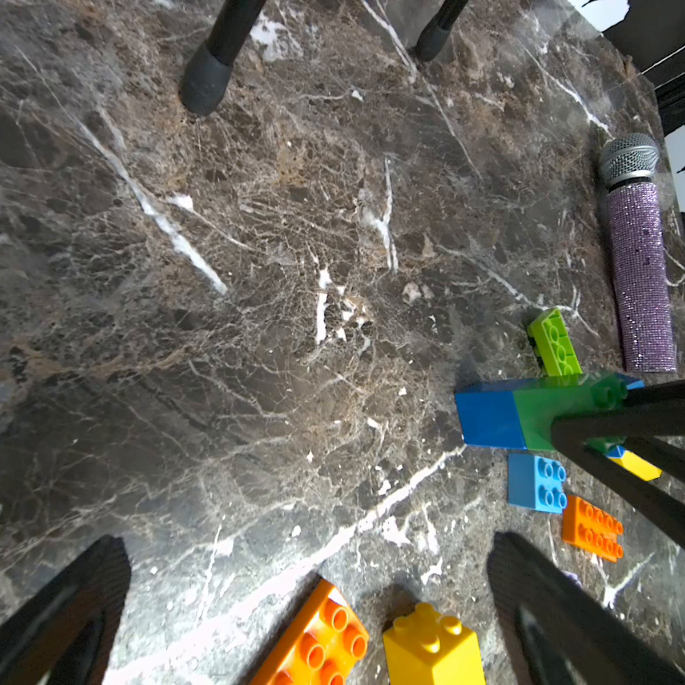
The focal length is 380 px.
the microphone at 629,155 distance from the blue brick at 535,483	359 mm
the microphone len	231 mm
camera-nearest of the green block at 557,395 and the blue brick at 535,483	the green block
